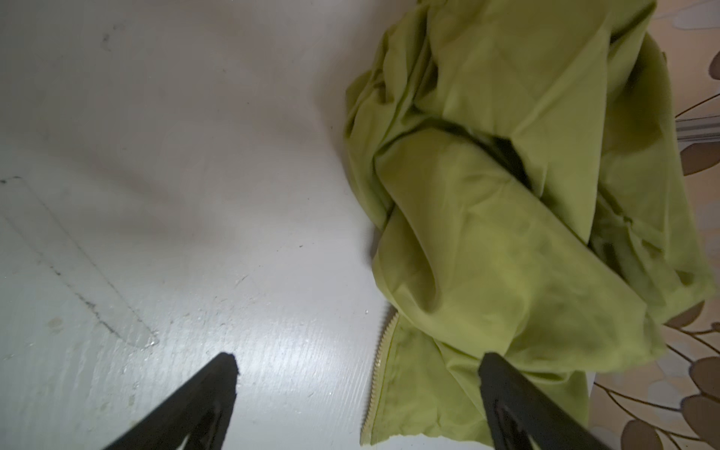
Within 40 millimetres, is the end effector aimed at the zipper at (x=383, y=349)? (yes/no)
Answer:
No.
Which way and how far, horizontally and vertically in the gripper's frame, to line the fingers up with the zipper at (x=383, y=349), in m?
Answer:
0.023 to the right and 0.096 down
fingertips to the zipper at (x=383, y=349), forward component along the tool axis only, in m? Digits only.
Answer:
0.085
